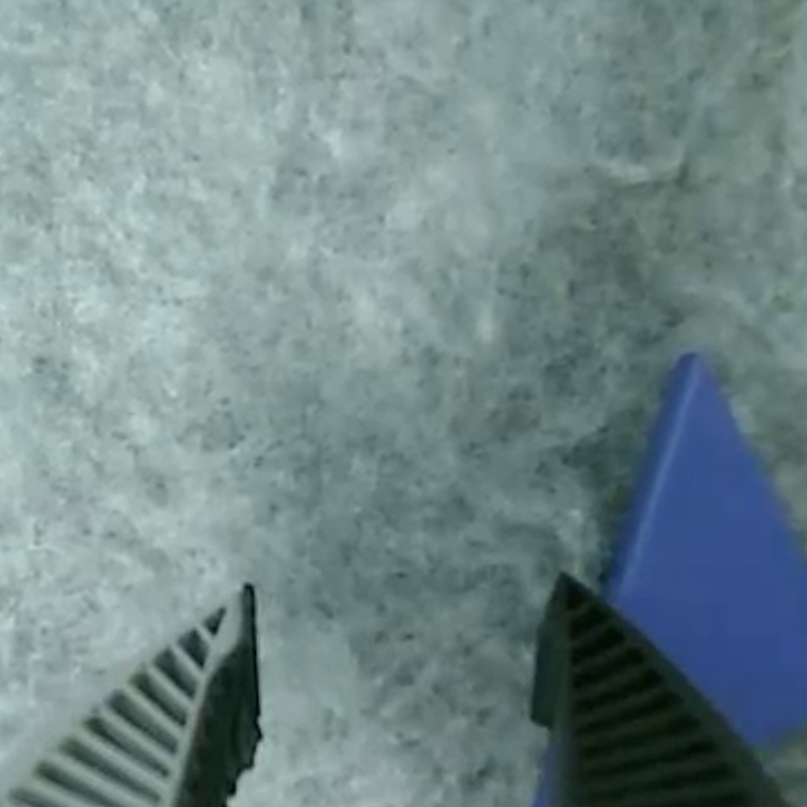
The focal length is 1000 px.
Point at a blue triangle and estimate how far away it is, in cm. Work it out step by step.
Location: (714, 580)
Edges: (646, 461), (790, 733)
Size in the image = √((790 - 646)² + (733 - 461)²) = 308 px
Physical size ≈ 3.9 cm
Distance = focal length · physical size / size in the image = 1000 · 3.9 / 308 = 12.7 cm
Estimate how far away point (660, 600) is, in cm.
12.7
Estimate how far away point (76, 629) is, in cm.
14.0
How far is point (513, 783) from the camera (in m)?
0.139
